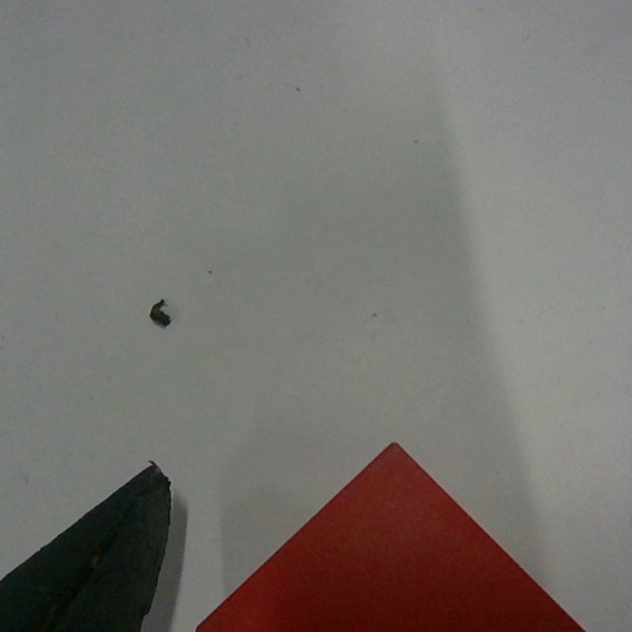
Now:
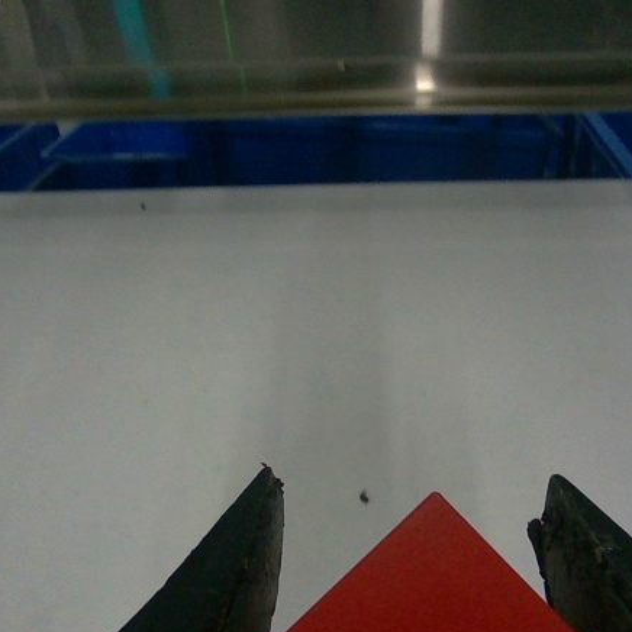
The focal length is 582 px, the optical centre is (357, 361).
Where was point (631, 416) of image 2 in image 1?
out of view
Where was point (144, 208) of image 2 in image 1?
out of view
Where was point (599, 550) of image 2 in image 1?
on the gripper
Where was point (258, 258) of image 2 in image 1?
out of view
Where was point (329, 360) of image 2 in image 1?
[94, 50]
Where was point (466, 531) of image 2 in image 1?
on the gripper
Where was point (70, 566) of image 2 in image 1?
out of view
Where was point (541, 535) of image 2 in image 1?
on the gripper
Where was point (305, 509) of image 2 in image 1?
[18, 353]
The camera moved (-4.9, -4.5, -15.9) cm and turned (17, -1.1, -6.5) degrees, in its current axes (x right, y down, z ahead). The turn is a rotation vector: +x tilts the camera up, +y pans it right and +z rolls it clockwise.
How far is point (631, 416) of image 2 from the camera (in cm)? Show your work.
Match in image 1: out of view, so can't triangulate
Depth by eye ≈ 31.4 cm
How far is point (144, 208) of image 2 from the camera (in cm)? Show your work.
Match in image 1: out of view, so can't triangulate
Depth by eye ≈ 46.3 cm
